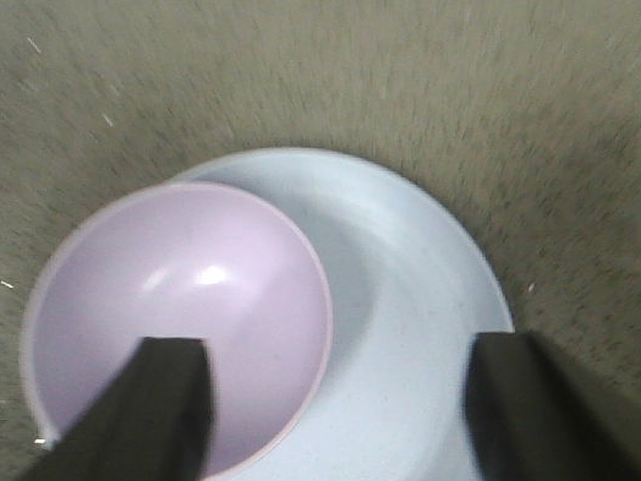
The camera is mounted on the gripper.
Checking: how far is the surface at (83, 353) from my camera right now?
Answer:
11.5 inches
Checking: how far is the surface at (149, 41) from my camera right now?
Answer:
16.5 inches
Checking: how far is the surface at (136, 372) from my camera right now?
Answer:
3.8 inches
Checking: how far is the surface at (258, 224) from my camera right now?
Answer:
11.9 inches
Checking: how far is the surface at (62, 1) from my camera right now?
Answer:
17.2 inches
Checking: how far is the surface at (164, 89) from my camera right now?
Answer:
15.8 inches
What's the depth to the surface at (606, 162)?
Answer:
14.4 inches
